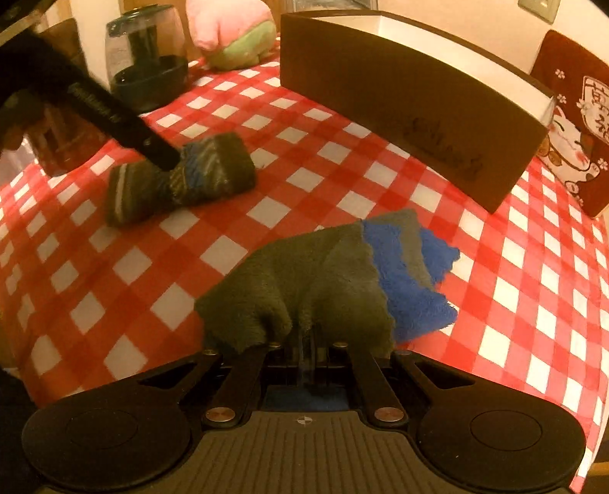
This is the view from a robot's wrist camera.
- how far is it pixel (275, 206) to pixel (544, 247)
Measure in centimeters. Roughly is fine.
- 30 centimeters.
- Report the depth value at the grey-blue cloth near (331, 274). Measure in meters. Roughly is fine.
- 0.15 meters.
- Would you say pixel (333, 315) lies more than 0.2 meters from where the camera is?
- No.
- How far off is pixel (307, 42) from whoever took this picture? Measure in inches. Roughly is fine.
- 12 inches.
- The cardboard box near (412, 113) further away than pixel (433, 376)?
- Yes.
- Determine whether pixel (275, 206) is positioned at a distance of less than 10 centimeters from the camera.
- No.
